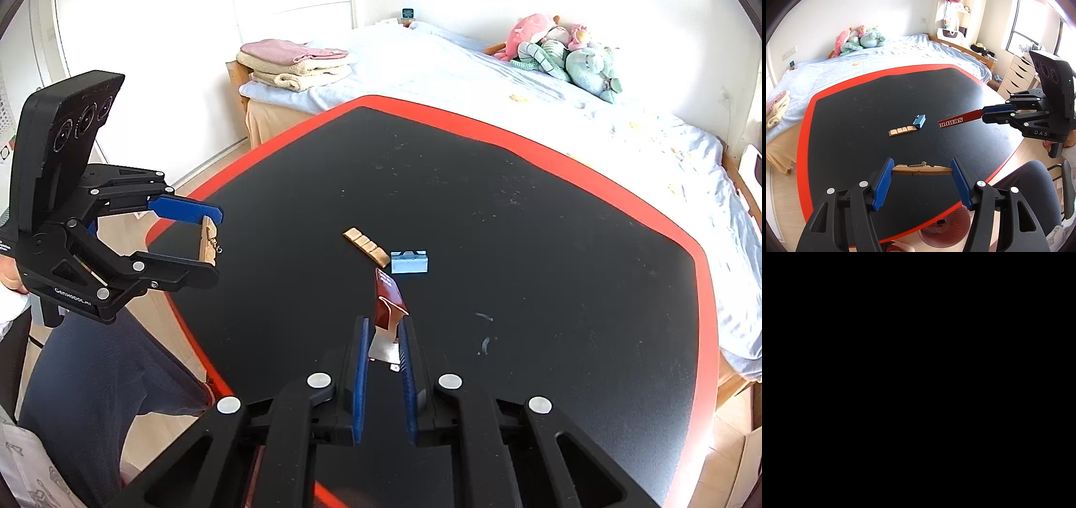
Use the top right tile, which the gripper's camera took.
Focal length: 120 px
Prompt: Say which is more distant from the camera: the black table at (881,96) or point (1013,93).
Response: The black table at (881,96).

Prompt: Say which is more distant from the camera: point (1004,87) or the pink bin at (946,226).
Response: Point (1004,87).

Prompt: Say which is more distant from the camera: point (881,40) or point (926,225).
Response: Point (881,40).

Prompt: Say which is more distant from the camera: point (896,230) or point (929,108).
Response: Point (929,108).

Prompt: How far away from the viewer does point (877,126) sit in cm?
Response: 25.5 cm.

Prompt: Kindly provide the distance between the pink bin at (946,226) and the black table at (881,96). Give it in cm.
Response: 65.6 cm.

